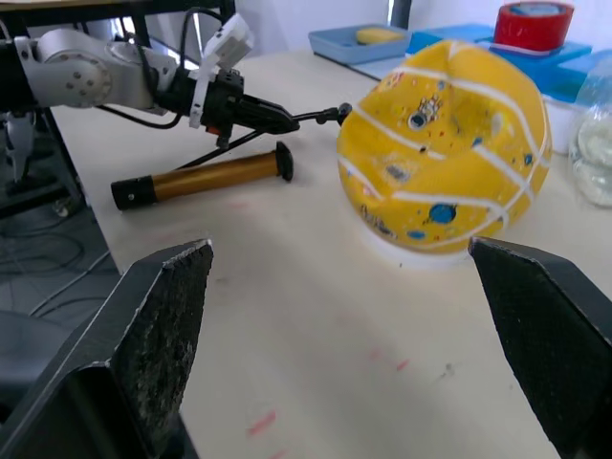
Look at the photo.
Can I get the width of the ball? No need to be exact. Spell it out.
Sixteen centimetres
what depth is the ball at
No need to be exact. Spell it out.
Thirty-one centimetres
